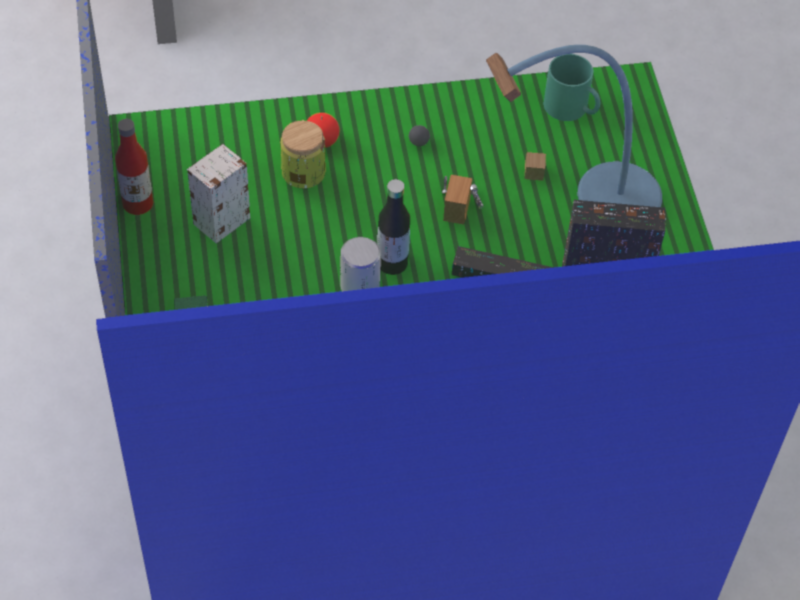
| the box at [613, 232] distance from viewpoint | 3.08 metres |
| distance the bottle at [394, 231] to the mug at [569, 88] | 0.54 metres |
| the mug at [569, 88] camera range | 3.40 metres |
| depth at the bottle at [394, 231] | 3.13 metres |
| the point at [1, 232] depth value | 4.20 metres |
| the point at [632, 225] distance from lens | 3.07 metres |
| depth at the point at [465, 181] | 3.30 metres |
